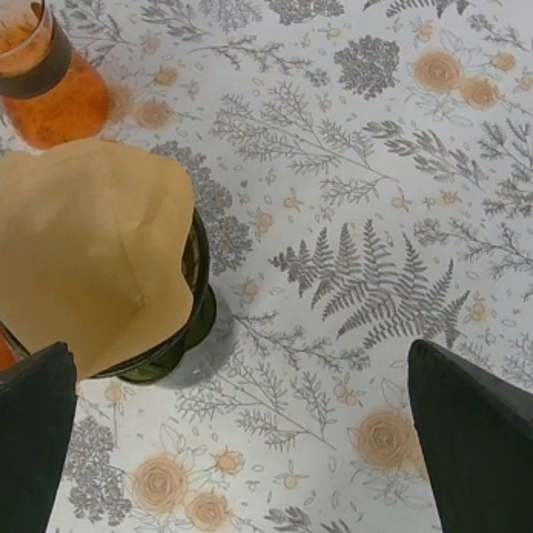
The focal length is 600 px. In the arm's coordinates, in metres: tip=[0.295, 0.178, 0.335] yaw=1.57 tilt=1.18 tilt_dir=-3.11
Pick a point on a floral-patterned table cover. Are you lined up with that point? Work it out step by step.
Floral-patterned table cover: at (449, 128)
Where the gripper would land, going straight down: (279, 436)
Error right in the image ≈ 0.151 m
Error up in the image ≈ 0.249 m
Image right, in the arm's axes = (cos(yaw), sin(yaw)) = (cos(1.57), sin(1.57)) = (0.001, 1.000)
Image up, in the arm's axes = (-sin(yaw), cos(yaw)) = (-1.000, 0.001)
Move = error right * image right + error up * image up = 0.151 * (0.001, 1.000) + 0.249 * (-1.000, 0.001) = (-0.249, 0.151) m
Target = tip + move = (0.295, 0.178) + (-0.249, 0.151) = (0.046, 0.329) m
Distance to move = sqrt((-0.249)^2 + 0.151^2) = 0.291 m
Lined up (within 0.02 m)? 0.291 >= 0.02, so no
